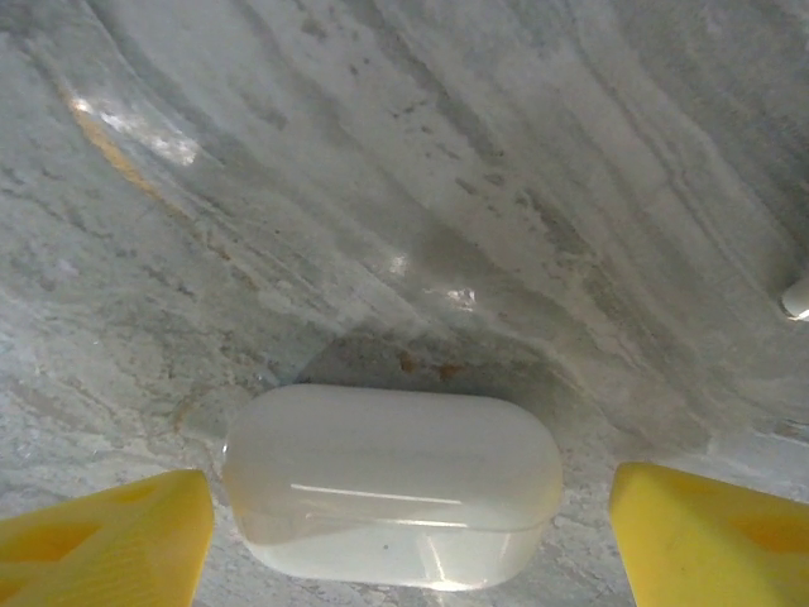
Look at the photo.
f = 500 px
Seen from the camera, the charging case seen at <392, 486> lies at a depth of 8 cm.
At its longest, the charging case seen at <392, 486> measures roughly 6 cm.
